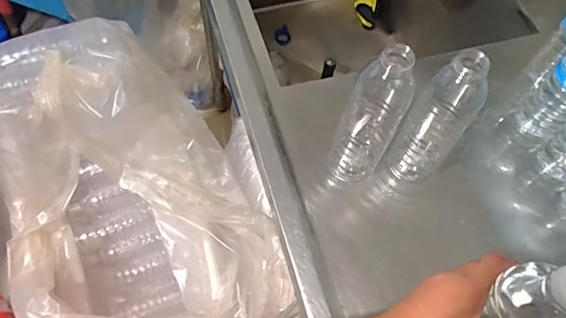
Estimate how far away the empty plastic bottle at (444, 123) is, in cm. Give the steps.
Edges: (485, 55), (394, 178)
True size ≈ 16.6 cm
Apparent size = √((485 - 394)² + (178 - 55)²) = 153 px
Focal length ≈ 430 px
Depth = focal length · true size / apparent size = 430 · 16.6 / 153 = 46.7 cm
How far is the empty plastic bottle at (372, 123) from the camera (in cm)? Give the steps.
Edges: (401, 44), (348, 182)
True size ≈ 16.3 cm
Apparent size = √((401 - 348)² + (182 - 44)²) = 148 px
Depth = focal length · true size / apparent size = 430 · 16.3 / 148 = 47.4 cm
